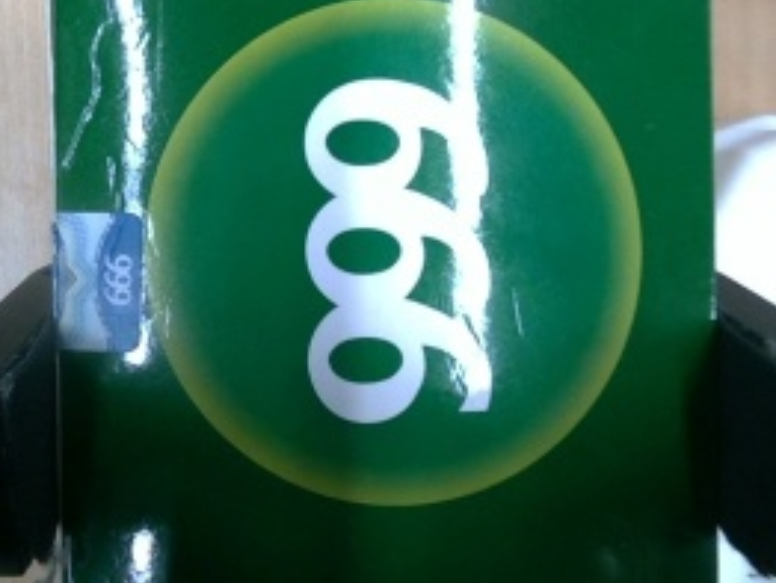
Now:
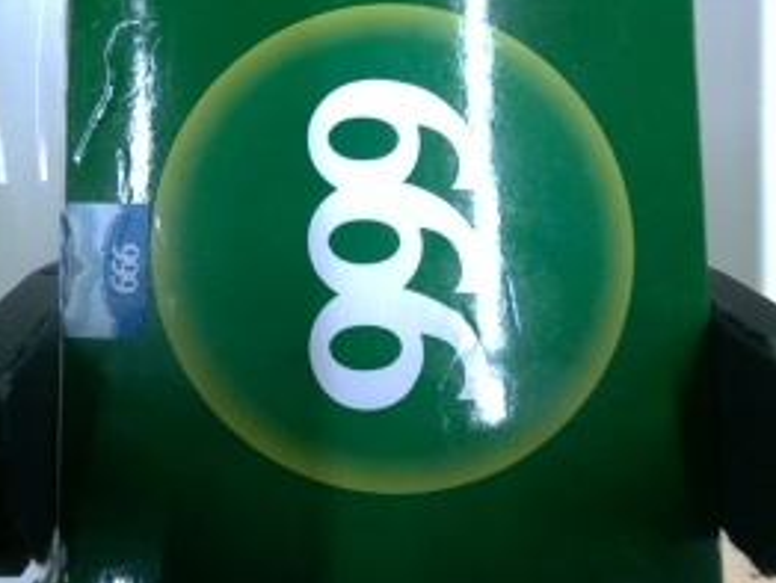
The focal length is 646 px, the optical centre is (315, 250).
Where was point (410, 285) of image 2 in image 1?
moved
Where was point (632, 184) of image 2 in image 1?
moved
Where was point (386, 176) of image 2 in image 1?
moved
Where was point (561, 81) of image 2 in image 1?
moved
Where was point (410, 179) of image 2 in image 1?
moved
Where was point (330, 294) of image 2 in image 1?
moved
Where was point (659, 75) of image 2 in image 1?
moved
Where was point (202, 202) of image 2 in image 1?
moved
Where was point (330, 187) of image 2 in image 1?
moved
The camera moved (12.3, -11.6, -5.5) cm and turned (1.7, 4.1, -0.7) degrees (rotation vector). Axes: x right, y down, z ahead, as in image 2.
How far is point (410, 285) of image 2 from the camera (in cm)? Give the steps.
Same point in image 1: it moved, so can't triangulate
Depth ≈ 7.7 cm
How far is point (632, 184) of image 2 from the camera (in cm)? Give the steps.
Same point in image 1: it moved, so can't triangulate
Depth ≈ 7.8 cm
